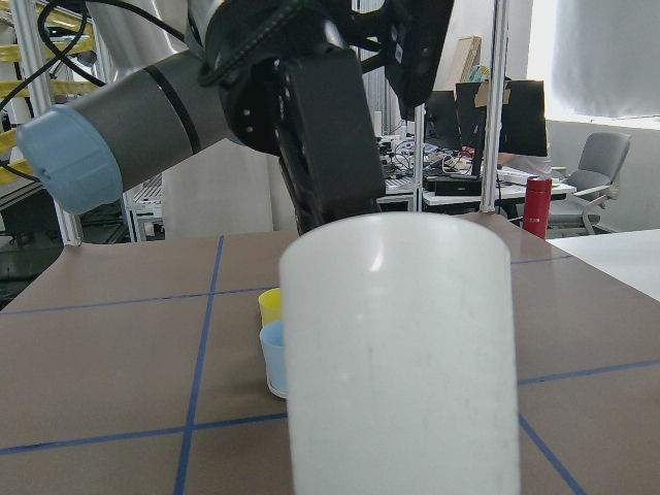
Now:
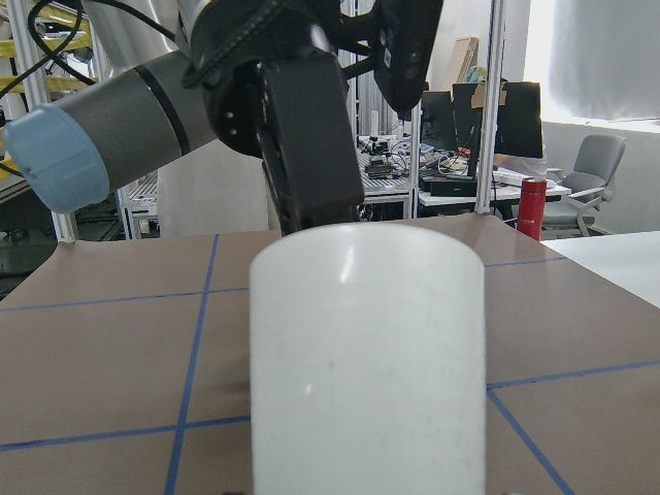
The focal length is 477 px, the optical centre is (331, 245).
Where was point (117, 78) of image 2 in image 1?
[128, 79]
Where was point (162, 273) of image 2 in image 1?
[168, 275]
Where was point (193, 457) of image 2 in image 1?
[201, 458]
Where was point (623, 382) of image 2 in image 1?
[632, 380]
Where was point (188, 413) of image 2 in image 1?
[195, 414]
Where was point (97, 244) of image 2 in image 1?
[103, 247]
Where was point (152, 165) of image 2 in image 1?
[163, 165]
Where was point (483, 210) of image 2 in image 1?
[488, 209]
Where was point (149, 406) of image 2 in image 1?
[156, 408]
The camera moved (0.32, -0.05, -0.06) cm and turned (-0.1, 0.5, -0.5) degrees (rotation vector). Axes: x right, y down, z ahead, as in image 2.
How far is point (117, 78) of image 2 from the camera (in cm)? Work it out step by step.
In image 1: (128, 79)
Lens distortion: small
With the camera's turn undone = (128, 79) rotated by (0.1, -0.5, 0.5) degrees = (124, 76)
Parallax in x = 124 - 117 = 7 px, too small to triangulate
Depth ≈ 37.6 cm
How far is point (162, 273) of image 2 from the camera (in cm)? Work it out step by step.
In image 1: (168, 275)
Lens distortion: small
With the camera's turn undone = (168, 275) rotated by (0.1, -0.5, 0.5) degrees = (163, 273)
Parallax in x = 163 - 162 = 1 px, too small to triangulate
Depth ≈ 106.4 cm
